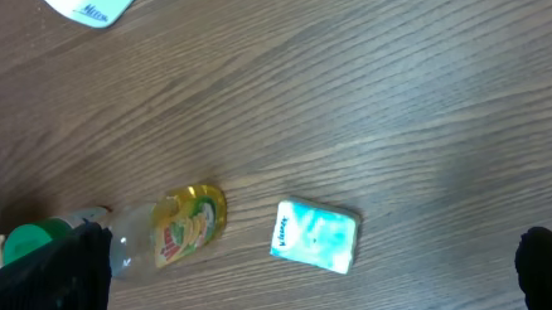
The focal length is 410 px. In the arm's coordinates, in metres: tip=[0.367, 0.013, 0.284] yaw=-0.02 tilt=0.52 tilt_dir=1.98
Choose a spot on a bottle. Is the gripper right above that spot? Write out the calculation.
Bottle: at (160, 229)
Spot straight below the gripper: (398, 148)
Offset right in the image ≈ -0.178 m
Offset up in the image ≈ -0.062 m
Image right, in the arm's axes = (cos(yaw), sin(yaw)) = (cos(-0.02), sin(-0.02)) = (1.000, -0.020)
Image up, in the arm's axes = (-sin(yaw), cos(yaw)) = (0.020, 1.000)
Move = offset right × image right + offset up × image up = -0.178 × (1.000, -0.020) + (-0.062) × (0.020, 1.000) = (-0.179, -0.058) m
New position = tip + move = (0.367, 0.013) + (-0.179, -0.058) = (0.188, -0.045) m
Length of the move = √((-0.179)² + (-0.058)²) = 0.188 m
Lined up (within 0.02 m)? 0.188 ≥ 0.02, so no
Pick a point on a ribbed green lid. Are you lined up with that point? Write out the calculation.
Ribbed green lid: at (32, 236)
Spot straight below the gripper: (398, 148)
Offset right in the image ≈ -0.331 m
Offset up in the image ≈ -0.086 m
Image right, in the arm's axes = (cos(yaw), sin(yaw)) = (cos(-0.02), sin(-0.02)) = (1.000, -0.020)
Image up, in the arm's axes = (-sin(yaw), cos(yaw)) = (0.020, 1.000)
Move = offset right × image right + offset up × image up = -0.331 × (1.000, -0.020) + (-0.086) × (0.020, 1.000) = (-0.333, -0.079) m
New position = tip + move = (0.367, 0.013) + (-0.333, -0.079) = (0.034, -0.066) m
Length of the move = √((-0.333)² + (-0.079)²) = 0.342 m
Lined up (within 0.02 m)? 0.342 ≥ 0.02, so no
